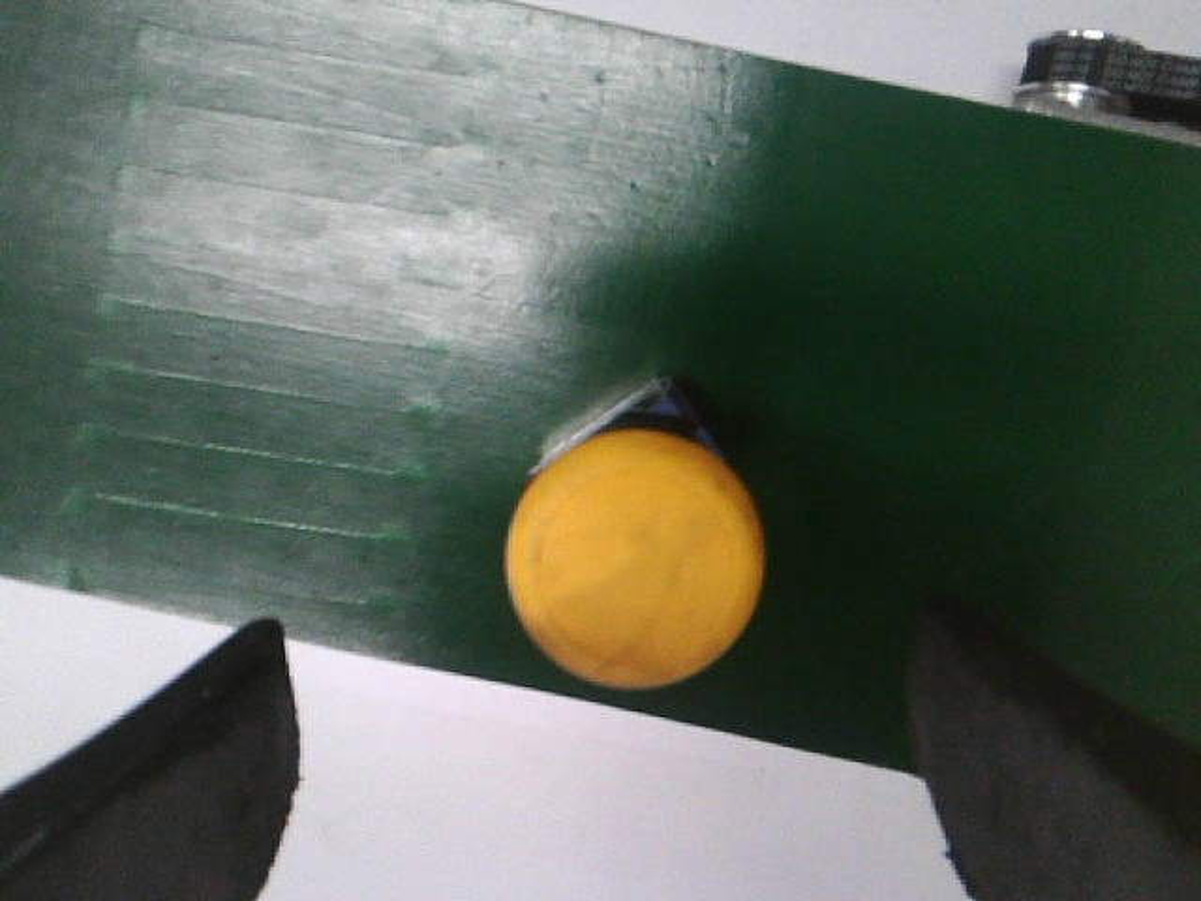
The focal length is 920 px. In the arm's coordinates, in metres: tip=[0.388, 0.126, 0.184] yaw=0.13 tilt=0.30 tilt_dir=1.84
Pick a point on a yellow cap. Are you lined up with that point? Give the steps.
Yellow cap: at (637, 556)
Spot straight below the gripper: (621, 646)
Error right in the picture: about 0.003 m
Error up in the picture: about 0.013 m
Picture right, in the arm's axes = (cos(yaw), sin(yaw)) = (cos(0.13), sin(0.13)) = (0.992, 0.130)
Picture up, in the arm's axes = (-sin(yaw), cos(yaw)) = (-0.130, 0.992)
Move = error right * picture right + error up * picture up = 0.003 * (0.992, 0.130) + 0.013 * (-0.130, 0.992) = (0.001, 0.013) m
Target = tip + move = (0.388, 0.126) + (0.001, 0.013) = (0.389, 0.139) m
Length of the move = sqrt(0.001^2 + 0.013^2) = 0.013 m
Lined up (within 0.02 m)? 0.013 < 0.02, so yes
